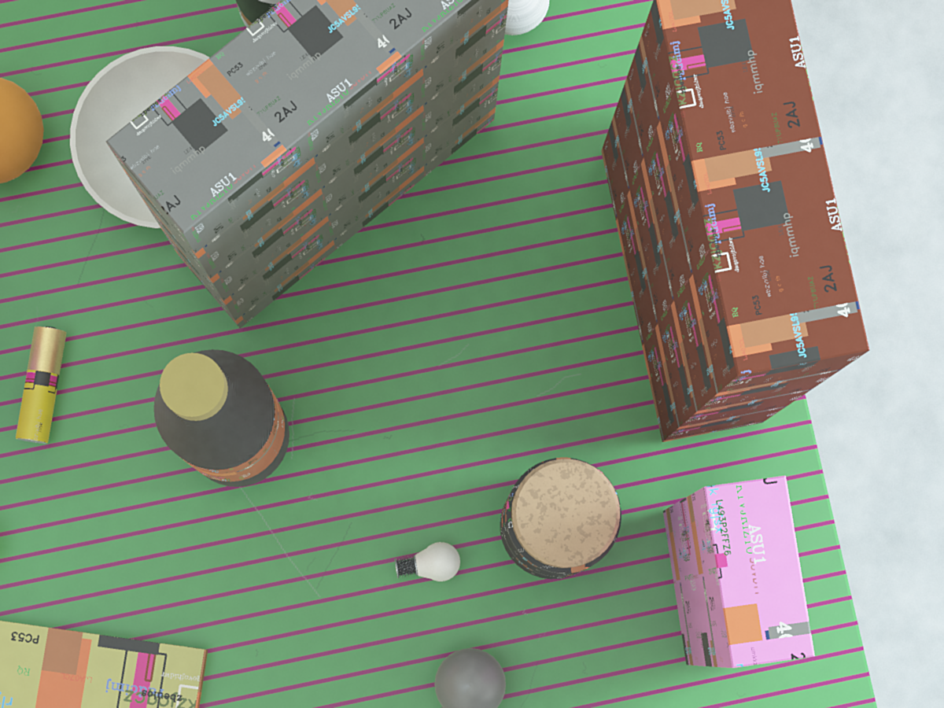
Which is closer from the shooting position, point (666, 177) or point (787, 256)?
point (787, 256)

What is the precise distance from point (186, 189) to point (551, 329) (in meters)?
0.334

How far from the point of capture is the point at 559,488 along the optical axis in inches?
42.22

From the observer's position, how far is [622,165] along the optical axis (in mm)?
1144

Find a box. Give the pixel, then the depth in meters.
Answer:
(728, 217), 0.916 meters

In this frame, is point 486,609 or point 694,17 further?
point 486,609

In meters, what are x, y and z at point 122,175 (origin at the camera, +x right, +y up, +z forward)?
(-0.204, 0.104, 1.211)

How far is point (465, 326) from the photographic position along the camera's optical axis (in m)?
1.209

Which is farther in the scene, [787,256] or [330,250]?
[330,250]

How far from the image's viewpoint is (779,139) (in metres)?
0.922

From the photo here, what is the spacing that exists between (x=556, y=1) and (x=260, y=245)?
0.283 m

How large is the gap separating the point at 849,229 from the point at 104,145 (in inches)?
38.50

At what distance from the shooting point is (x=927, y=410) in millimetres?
1977

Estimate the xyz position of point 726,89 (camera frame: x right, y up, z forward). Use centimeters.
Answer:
(11.3, 11.8, 92.4)

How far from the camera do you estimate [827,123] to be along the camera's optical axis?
201.4cm

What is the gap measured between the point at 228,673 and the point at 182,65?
0.352 meters

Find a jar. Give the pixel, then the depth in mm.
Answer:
(560, 518), 1070 mm

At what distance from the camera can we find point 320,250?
118.2 centimetres

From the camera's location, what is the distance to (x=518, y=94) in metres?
1.229
